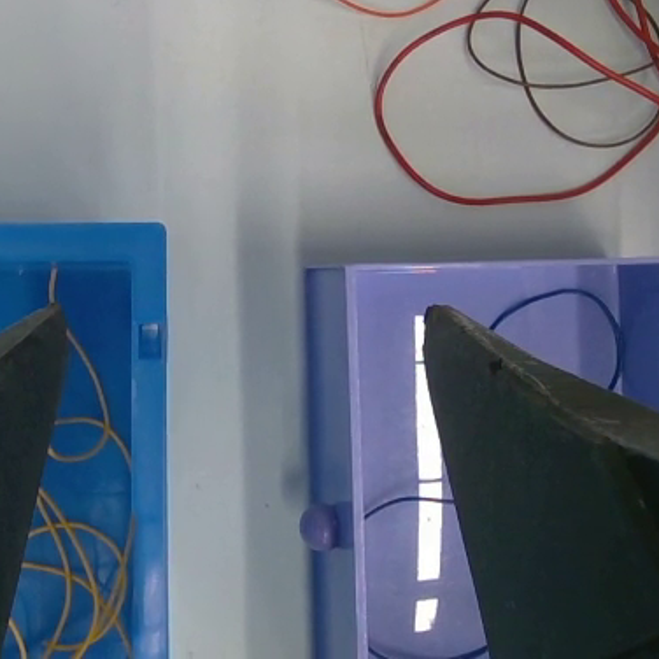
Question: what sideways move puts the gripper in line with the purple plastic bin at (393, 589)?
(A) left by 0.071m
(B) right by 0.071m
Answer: B

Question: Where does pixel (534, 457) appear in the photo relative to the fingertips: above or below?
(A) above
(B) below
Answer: B

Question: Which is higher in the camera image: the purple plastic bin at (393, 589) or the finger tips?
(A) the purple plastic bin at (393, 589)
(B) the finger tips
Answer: B

